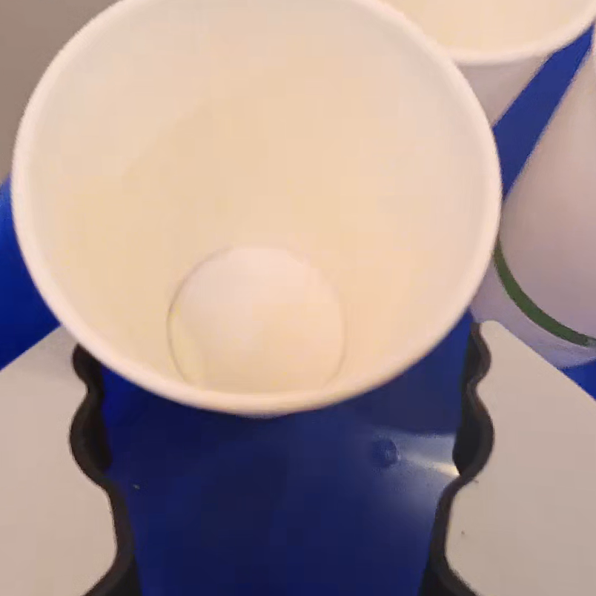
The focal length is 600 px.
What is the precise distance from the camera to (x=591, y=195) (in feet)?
0.509

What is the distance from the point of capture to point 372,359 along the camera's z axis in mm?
126

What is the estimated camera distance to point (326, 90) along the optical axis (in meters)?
0.136

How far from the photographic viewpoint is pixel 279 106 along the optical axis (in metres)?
0.140

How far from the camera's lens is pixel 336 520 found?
0.642 ft

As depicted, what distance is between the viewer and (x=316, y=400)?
0.322 feet
